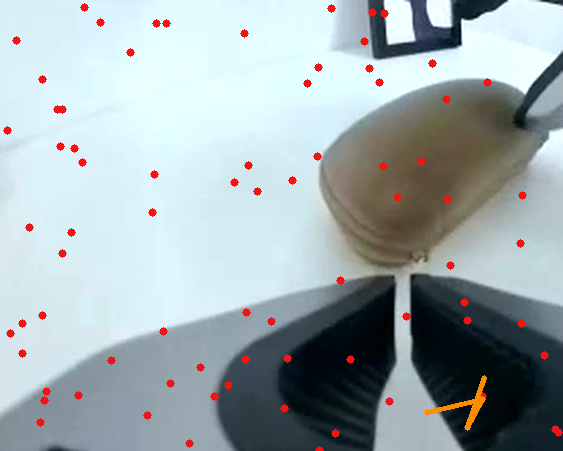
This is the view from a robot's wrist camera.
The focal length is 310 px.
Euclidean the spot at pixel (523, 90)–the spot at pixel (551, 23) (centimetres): 84.3
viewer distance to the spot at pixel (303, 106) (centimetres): 26.6
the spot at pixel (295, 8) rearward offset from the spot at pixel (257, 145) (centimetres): 6.3
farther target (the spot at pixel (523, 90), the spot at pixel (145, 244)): spot at pixel (523, 90)
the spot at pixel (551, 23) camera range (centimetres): 58.1
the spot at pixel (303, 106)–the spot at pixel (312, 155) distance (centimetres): 7.1
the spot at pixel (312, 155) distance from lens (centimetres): 22.1
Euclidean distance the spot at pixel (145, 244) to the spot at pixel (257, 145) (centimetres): 10.4
